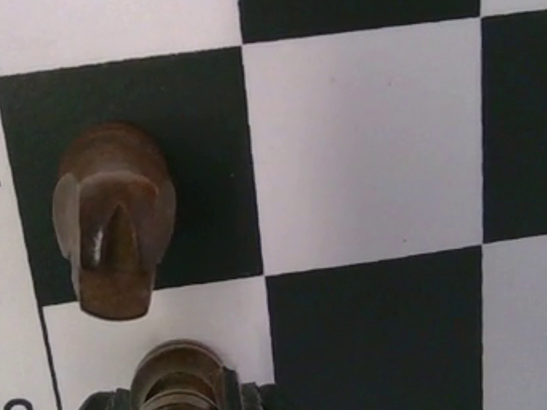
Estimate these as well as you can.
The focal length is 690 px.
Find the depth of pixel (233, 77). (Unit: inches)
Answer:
4.1 in
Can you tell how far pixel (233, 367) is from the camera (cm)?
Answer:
11.7 cm
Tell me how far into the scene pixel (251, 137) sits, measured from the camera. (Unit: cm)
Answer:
10.6 cm
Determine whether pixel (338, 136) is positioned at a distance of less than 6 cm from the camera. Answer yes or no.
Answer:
no
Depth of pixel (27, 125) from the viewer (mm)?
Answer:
98 mm
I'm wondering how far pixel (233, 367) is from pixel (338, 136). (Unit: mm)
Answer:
43 mm
